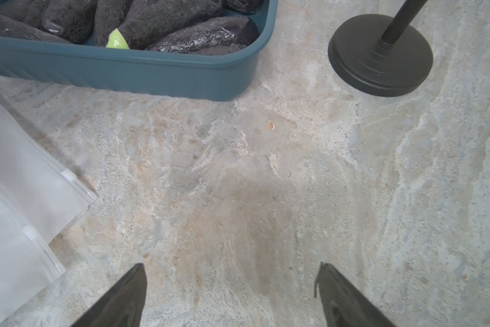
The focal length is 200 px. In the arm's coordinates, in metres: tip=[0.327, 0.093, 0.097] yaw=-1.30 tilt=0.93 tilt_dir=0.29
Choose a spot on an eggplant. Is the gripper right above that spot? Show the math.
Eggplant: at (223, 31)
Spot straight below the gripper: (235, 269)
Gap right in the picture ≈ -0.012 m
Gap up in the picture ≈ 0.211 m
Picture right, in the arm's axes = (cos(yaw), sin(yaw)) = (cos(-1.30), sin(-1.30)) = (0.267, -0.964)
Picture up, in the arm's axes = (-sin(yaw), cos(yaw)) = (0.964, 0.267)
Move = gap right × picture right + gap up × picture up = -0.012 × (0.267, -0.964) + 0.211 × (0.964, 0.267) = (0.200, 0.068) m
Goal = tip + move = (0.327, 0.093) + (0.200, 0.068) = (0.527, 0.161) m
Length of the move = √(0.200² + 0.068²) = 0.211 m
Lined up (within 0.02 m)? 0.211 ≥ 0.02, so no
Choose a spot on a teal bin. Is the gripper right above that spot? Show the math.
Teal bin: at (215, 78)
Spot straight below the gripper: (235, 269)
Gap right in the picture ≈ -0.017 m
Gap up in the picture ≈ 0.140 m
Picture right, in the arm's axes = (cos(yaw), sin(yaw)) = (cos(-1.30), sin(-1.30)) = (0.267, -0.964)
Picture up, in the arm's axes = (-sin(yaw), cos(yaw)) = (0.964, 0.267)
Move = gap right × picture right + gap up × picture up = -0.017 × (0.267, -0.964) + 0.140 × (0.964, 0.267) = (0.130, 0.054) m
Goal = tip + move = (0.327, 0.093) + (0.130, 0.054) = (0.457, 0.147) m
Length of the move = √(0.130² + 0.054²) = 0.141 m
Lined up (within 0.02 m)? 0.141 ≥ 0.02, so no
